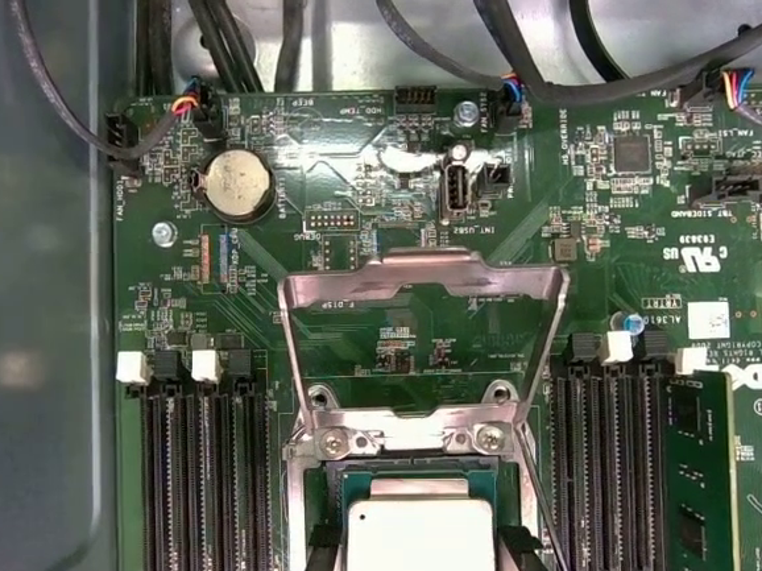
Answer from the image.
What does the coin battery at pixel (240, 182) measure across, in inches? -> Close to 0.8 inches.
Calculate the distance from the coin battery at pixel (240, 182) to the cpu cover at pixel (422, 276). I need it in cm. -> Approximately 7.6 centimetres.
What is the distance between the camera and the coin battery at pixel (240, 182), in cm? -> Somewhere near 15.6 centimetres.
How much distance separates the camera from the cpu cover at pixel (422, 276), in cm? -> Its depth is about 10.9 centimetres.
